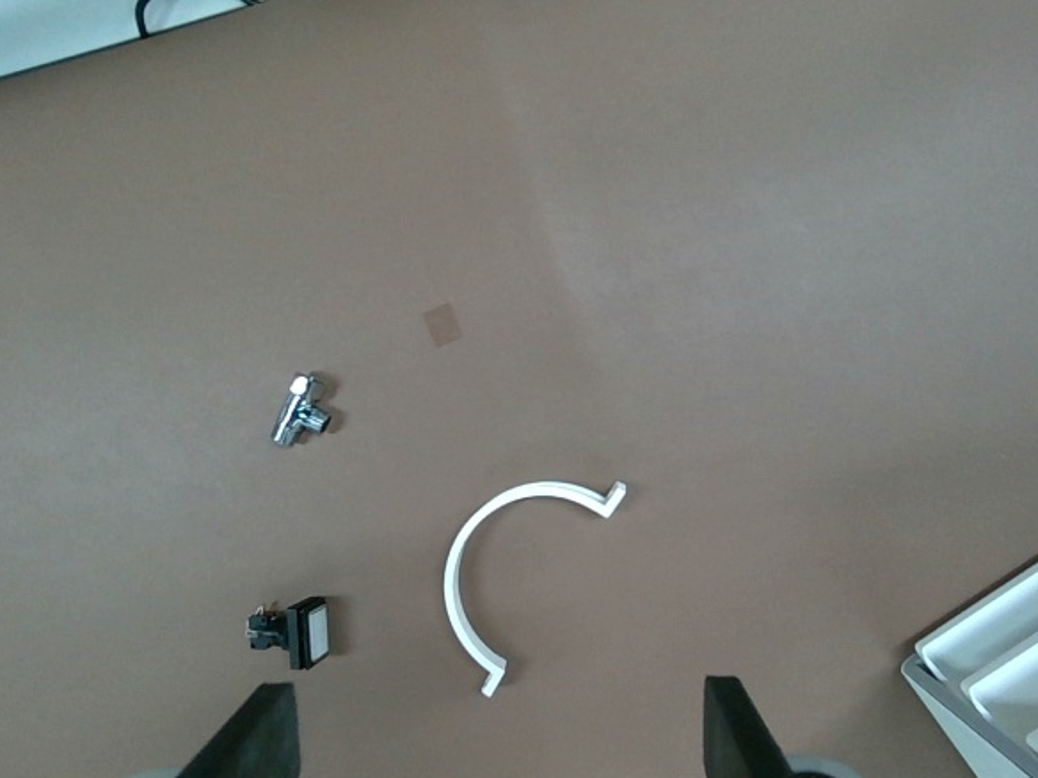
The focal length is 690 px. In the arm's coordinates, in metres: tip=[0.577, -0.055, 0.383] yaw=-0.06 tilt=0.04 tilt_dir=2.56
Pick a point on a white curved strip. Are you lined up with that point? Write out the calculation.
White curved strip: pixel (603, 505)
Spot straight below the gripper: (554, 479)
Offset right in the image ≈ 0.038 m
Offset up in the image ≈ -0.018 m
Image right, in the arm's axes = (cos(yaw), sin(yaw)) = (cos(-0.06), sin(-0.06)) = (0.998, -0.060)
Image up, in the arm's axes = (-sin(yaw), cos(yaw)) = (0.060, 0.998)
Move = offset right × image right + offset up × image up = 0.038 × (0.998, -0.060) + (-0.018) × (0.060, 0.998) = (0.037, -0.020) m
New position = tip + move = (0.577, -0.055) + (0.037, -0.020) = (0.614, -0.075) m
Distance to move = √(0.037² + (-0.020)²) = 0.042 m
Lined up (within 0.02 m)? 0.042 ≥ 0.02, so no
